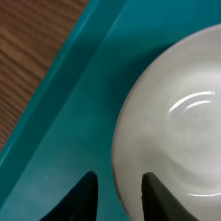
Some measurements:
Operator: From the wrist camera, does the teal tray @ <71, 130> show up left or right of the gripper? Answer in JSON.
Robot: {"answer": "left"}
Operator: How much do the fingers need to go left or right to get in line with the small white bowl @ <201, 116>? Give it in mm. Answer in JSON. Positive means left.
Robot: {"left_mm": -50}
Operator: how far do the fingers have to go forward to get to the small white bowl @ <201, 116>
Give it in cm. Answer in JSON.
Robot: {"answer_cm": 3.7}
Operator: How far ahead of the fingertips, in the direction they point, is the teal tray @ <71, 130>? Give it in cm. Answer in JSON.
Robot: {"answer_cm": 5.0}
